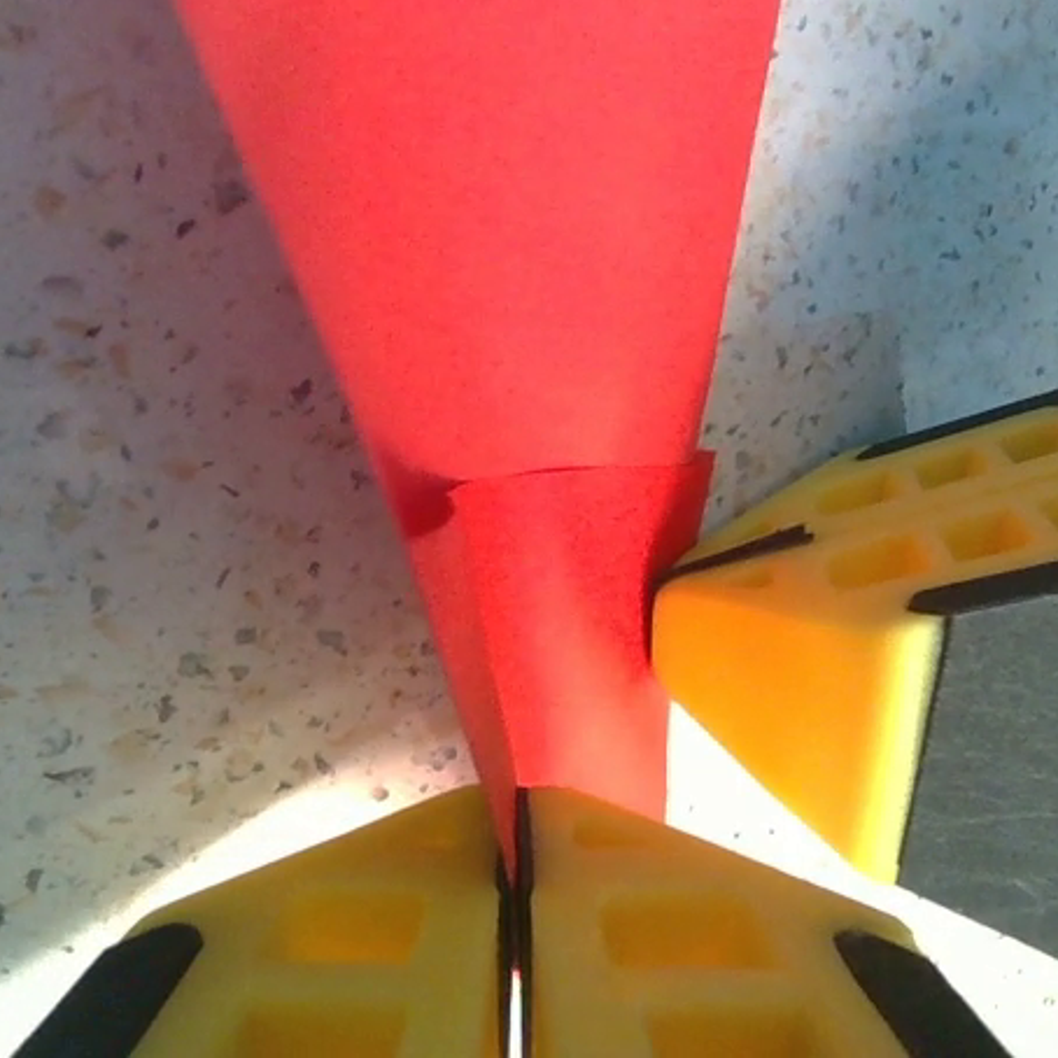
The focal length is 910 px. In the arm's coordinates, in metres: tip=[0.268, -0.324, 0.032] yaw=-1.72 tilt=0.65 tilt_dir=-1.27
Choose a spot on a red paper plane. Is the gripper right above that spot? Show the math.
Red paper plane: at (481, 243)
Spot straight below the gripper: (418, 750)
Gap right in the picture ≈ 0.008 m
Gap up in the picture ≈ 0.060 m
Picture right, in the arm's axes = (cos(yaw), sin(yaw)) = (cos(-1.72), sin(-1.72)) = (-0.149, -0.989)
Picture up, in the arm's axes = (-sin(yaw), cos(yaw)) = (0.989, -0.149)
Move = gap right * picture right + gap up * picture up = 0.008 * (-0.149, -0.989) + 0.060 * (0.989, -0.149) = (0.058, -0.017) m
New position = tip + move = (0.268, -0.324) + (0.058, -0.017) = (0.326, -0.341) m
Length of the move = sqrt(0.058^2 + (-0.017)^2) = 0.060 m
Lined up (within 0.02 m)? 0.060 >= 0.02, so no
